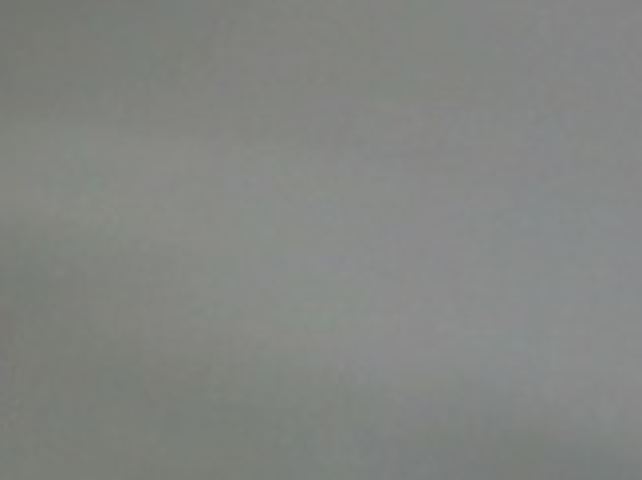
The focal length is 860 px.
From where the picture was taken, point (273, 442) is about 18 centimeters away.
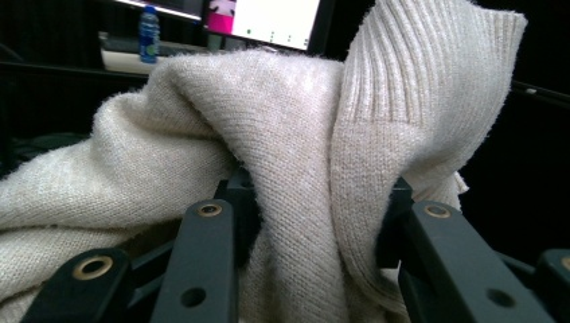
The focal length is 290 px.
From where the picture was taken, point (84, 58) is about 154 centimeters away.
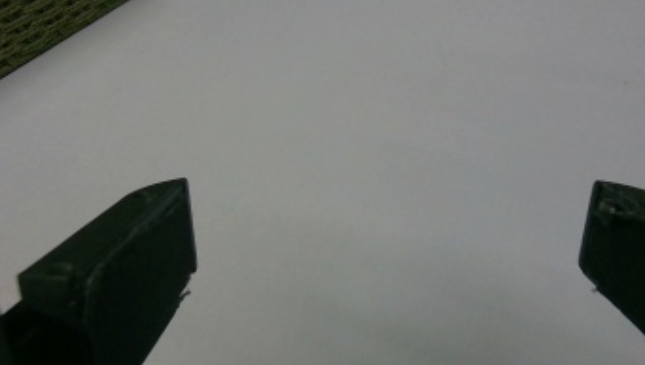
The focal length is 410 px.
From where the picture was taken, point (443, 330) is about 16 centimeters away.
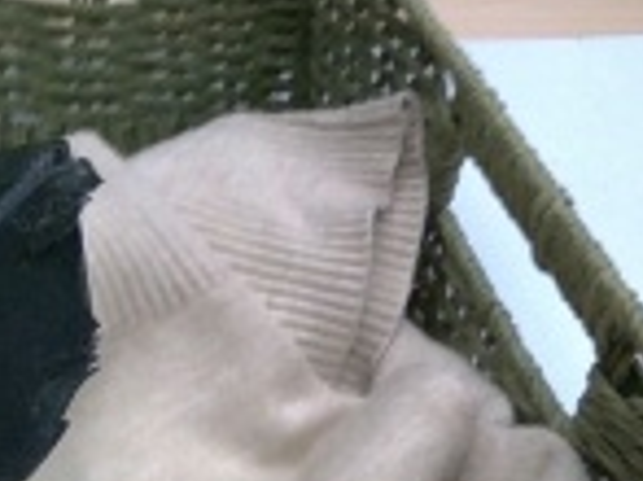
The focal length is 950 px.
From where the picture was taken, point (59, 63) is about 38 centimeters away.
